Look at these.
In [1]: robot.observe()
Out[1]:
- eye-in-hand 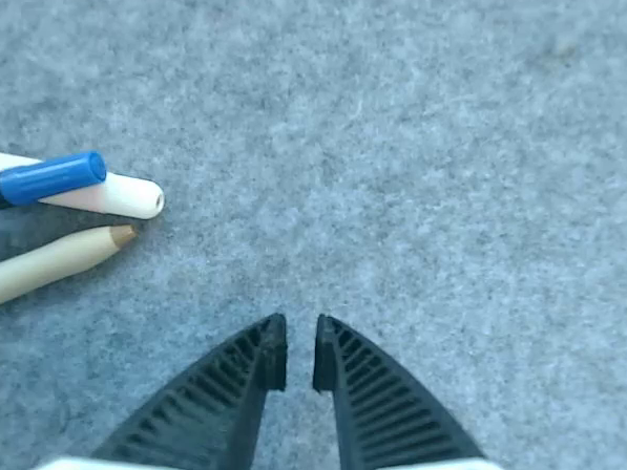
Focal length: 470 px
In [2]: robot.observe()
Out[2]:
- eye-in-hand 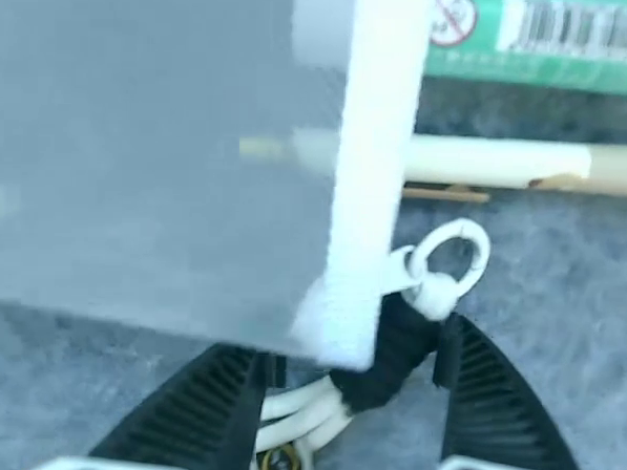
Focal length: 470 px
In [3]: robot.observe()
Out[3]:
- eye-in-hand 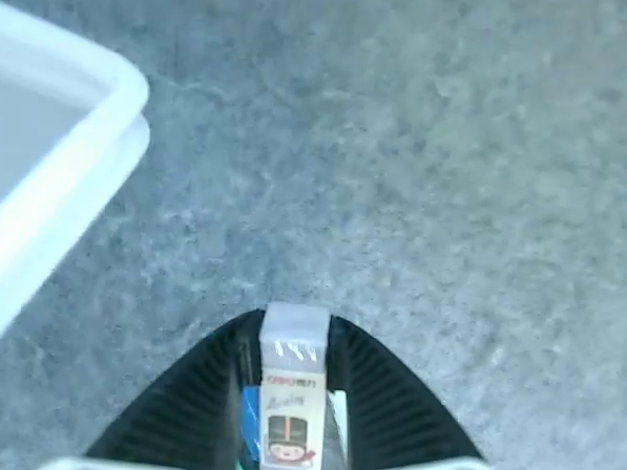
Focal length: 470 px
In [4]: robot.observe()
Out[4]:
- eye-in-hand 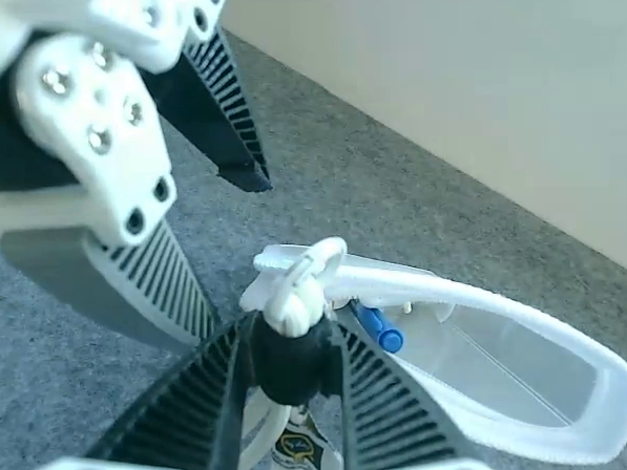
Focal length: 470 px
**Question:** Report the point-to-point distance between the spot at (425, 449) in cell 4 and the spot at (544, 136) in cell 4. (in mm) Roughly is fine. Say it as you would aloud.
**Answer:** Four hundred twenty-seven millimetres.

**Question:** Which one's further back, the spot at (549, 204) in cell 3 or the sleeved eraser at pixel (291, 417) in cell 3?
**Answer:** The spot at (549, 204) in cell 3.

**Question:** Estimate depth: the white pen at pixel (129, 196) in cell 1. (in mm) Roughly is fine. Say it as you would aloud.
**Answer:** One hundred thirty-four millimetres.

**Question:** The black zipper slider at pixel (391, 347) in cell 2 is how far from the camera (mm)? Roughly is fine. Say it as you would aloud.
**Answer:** One hundred thirteen millimetres.

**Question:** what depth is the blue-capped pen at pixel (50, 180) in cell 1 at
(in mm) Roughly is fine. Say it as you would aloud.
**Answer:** One hundred twenty-three millimetres.

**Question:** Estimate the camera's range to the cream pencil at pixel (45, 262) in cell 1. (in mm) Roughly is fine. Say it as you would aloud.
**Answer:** One hundred thirty-two millimetres.

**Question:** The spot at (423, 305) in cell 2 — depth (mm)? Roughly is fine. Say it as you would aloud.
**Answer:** One hundred eleven millimetres.

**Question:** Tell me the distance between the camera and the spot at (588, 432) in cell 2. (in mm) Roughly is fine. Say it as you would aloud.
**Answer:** One hundred twenty-nine millimetres.

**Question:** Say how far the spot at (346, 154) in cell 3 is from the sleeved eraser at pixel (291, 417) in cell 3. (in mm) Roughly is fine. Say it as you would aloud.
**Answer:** Ninety-two millimetres.

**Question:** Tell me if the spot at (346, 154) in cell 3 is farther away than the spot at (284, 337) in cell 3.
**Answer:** Yes.

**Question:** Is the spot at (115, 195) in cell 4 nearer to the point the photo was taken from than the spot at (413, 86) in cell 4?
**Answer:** Yes.

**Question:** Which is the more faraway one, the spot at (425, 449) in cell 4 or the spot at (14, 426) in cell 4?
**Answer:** The spot at (14, 426) in cell 4.

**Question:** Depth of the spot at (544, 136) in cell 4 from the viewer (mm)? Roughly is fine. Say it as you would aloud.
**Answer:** Four hundred thirty-seven millimetres.

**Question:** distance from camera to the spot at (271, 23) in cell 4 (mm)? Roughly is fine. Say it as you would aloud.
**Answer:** Five hundred fifty-five millimetres.

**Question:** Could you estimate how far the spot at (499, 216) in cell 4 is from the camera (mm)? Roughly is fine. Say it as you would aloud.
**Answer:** Four hundred fifty-seven millimetres.

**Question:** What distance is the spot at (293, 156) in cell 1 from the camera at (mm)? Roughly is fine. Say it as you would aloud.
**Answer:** One hundred forty-three millimetres.

